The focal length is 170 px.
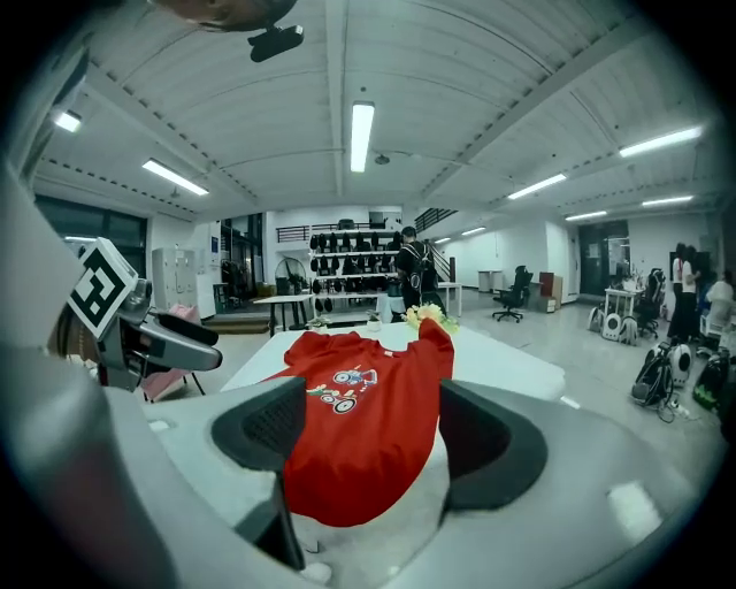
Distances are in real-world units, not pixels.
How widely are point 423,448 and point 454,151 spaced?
330.6 cm

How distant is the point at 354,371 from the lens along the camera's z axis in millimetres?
394

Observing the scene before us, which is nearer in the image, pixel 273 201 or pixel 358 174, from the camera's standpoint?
pixel 358 174

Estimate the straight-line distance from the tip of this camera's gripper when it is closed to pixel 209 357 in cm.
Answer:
16.2

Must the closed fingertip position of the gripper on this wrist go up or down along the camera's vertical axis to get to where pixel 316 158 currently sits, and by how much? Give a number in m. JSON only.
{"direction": "up", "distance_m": 2.191}

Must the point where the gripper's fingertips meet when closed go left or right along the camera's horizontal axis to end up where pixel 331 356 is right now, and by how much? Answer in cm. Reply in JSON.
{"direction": "left", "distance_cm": 8.5}

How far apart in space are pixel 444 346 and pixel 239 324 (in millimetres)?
3999

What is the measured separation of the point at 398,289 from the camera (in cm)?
268.3

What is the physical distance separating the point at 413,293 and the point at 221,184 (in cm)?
352.5

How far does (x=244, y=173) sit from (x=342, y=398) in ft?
11.933

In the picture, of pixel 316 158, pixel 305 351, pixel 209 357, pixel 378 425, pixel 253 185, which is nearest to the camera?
pixel 209 357

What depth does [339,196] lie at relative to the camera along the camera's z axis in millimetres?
3443

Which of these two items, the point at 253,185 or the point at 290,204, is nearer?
the point at 253,185

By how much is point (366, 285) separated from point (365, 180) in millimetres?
2105

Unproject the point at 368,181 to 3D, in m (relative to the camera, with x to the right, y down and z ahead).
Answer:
(0.034, -2.269, 3.090)

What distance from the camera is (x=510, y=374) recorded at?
1.061 feet

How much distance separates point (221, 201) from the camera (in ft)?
9.463

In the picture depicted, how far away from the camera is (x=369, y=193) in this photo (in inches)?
141.32

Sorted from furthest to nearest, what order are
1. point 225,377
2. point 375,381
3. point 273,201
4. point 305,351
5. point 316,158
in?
1. point 273,201
2. point 316,158
3. point 225,377
4. point 305,351
5. point 375,381

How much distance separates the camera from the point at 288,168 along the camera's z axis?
2401 mm

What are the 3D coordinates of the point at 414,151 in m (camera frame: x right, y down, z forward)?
(0.729, -2.205, 2.162)

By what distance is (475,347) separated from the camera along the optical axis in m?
0.483

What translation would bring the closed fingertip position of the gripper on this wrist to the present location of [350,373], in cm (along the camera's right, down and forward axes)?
(-3.2, 12.9, 28.0)

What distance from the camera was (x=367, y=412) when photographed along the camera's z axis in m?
0.247

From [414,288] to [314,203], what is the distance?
3007 mm

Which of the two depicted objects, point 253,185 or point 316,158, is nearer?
point 316,158

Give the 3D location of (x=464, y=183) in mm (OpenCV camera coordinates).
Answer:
(2011, -2321, 2964)
